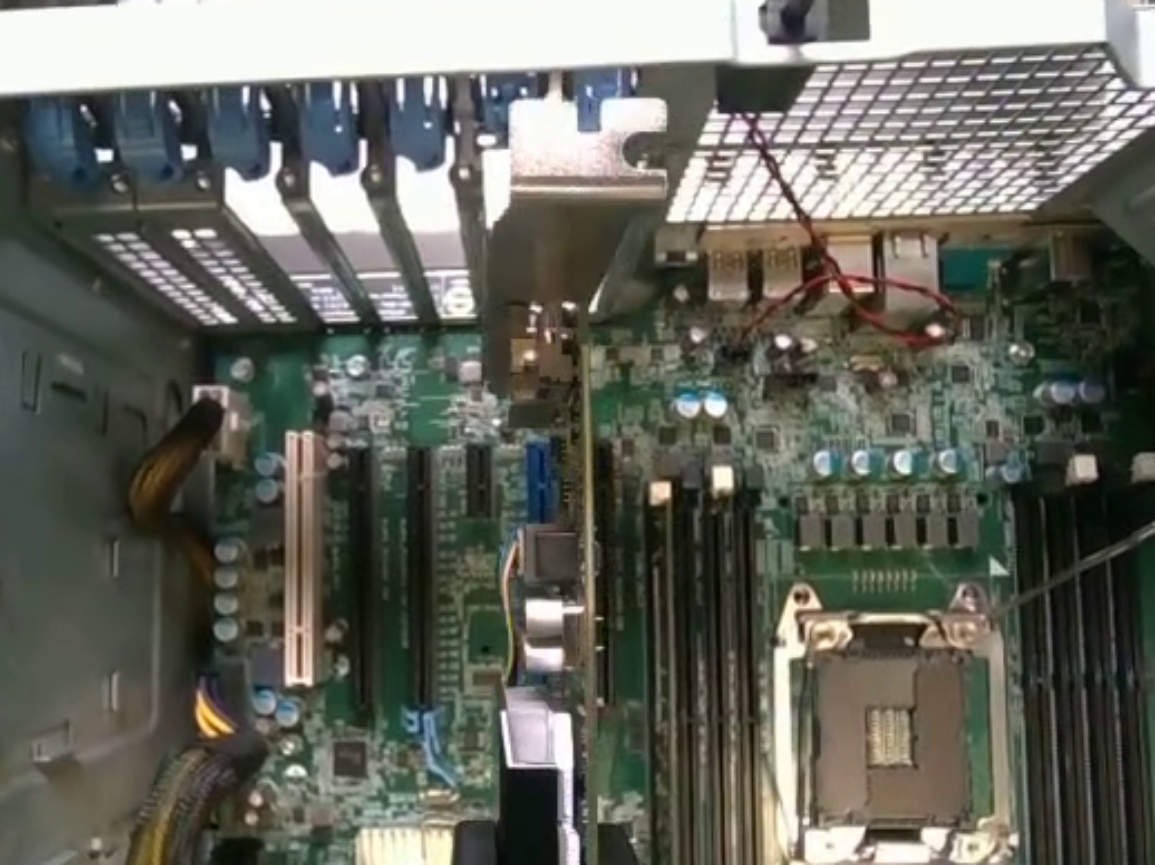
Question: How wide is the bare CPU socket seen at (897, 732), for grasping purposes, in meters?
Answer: 0.049 m

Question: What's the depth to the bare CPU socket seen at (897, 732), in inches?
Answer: 11.5 in

